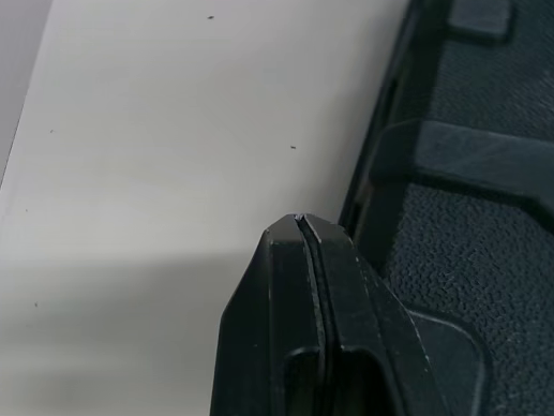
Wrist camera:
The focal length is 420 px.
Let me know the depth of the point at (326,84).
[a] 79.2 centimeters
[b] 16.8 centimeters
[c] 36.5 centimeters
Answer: [b]
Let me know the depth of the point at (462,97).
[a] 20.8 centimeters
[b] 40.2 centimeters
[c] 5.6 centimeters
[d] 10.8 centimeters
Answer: [d]
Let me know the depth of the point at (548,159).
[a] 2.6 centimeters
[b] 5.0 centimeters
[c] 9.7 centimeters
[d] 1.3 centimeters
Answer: [c]
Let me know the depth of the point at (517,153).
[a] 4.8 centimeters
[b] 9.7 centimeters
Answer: [b]
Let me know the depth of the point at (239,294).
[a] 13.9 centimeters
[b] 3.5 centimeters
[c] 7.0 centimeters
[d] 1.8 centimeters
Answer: [c]
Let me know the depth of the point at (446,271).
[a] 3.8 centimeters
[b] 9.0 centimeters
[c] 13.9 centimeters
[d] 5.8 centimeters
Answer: [b]
